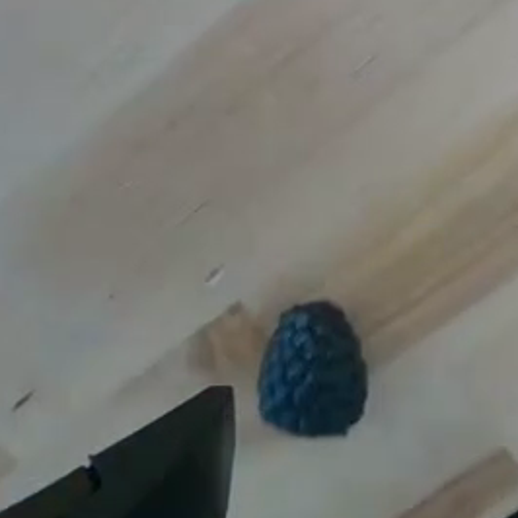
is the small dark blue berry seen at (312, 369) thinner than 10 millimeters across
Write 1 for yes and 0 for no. 0
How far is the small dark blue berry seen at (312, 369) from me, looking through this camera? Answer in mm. 121 millimeters
